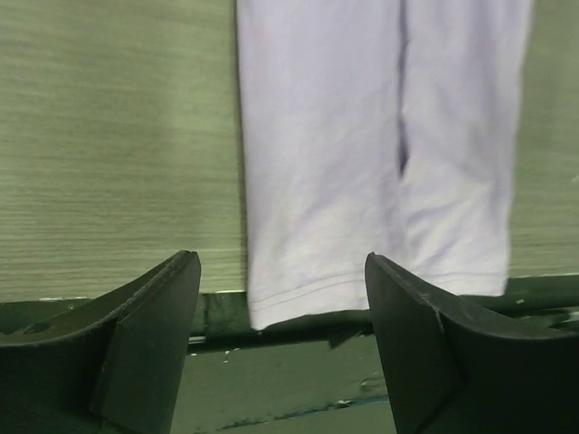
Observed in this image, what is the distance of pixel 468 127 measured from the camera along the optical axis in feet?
0.922

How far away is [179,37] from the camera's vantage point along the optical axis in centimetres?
20.1

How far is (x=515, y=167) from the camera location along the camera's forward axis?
0.308m

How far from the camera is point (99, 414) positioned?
0.072 m

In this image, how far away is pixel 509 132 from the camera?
29.7 centimetres

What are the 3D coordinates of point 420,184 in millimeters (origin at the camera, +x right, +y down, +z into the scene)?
(97, -24, 271)

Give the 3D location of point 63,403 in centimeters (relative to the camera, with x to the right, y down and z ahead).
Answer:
(-3.9, 3.2, 6.1)

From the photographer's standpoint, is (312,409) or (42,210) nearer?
(42,210)

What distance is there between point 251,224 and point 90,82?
11.8cm

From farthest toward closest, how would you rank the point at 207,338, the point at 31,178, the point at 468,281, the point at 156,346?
the point at 468,281 > the point at 207,338 > the point at 31,178 > the point at 156,346

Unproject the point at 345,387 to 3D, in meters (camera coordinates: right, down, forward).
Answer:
(0.044, 0.135, 0.286)

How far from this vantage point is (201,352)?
0.242 meters

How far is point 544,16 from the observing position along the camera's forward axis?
0.945 ft

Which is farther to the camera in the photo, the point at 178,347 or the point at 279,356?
the point at 279,356

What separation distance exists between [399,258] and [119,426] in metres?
0.230

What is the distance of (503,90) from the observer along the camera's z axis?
0.287 m

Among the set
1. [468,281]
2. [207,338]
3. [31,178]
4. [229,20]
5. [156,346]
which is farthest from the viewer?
[468,281]

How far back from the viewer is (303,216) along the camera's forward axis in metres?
0.246

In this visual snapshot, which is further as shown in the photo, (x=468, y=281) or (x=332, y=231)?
(x=468, y=281)

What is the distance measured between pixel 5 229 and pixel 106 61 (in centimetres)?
10.3

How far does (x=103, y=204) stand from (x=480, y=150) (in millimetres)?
273

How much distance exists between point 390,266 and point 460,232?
19.5 centimetres

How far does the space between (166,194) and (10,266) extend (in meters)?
0.089
